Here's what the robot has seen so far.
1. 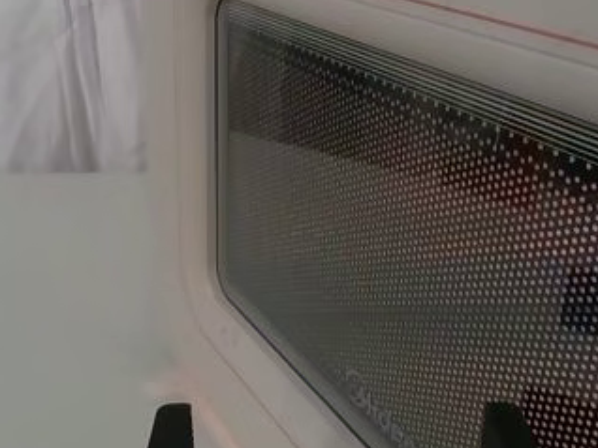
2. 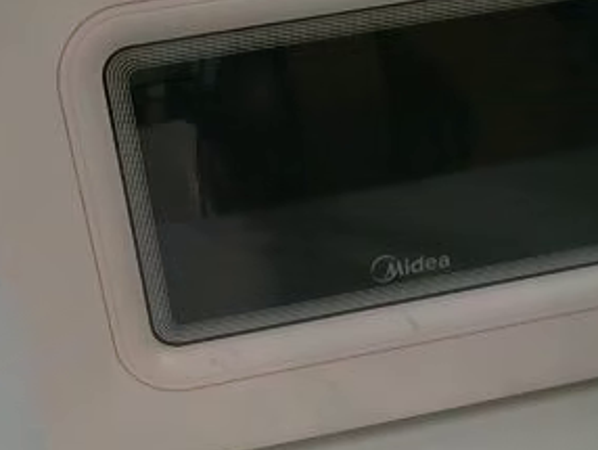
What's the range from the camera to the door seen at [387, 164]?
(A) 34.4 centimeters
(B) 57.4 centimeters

A

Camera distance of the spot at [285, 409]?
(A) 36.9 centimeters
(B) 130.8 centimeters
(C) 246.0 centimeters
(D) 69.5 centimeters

A

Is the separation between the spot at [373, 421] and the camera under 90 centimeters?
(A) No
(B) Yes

B

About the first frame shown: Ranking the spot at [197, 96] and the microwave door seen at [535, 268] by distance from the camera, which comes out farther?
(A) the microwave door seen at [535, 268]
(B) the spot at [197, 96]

B

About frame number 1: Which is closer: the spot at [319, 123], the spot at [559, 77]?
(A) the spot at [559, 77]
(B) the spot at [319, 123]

A

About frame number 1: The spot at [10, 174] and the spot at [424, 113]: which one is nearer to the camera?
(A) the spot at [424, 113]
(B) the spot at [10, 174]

A

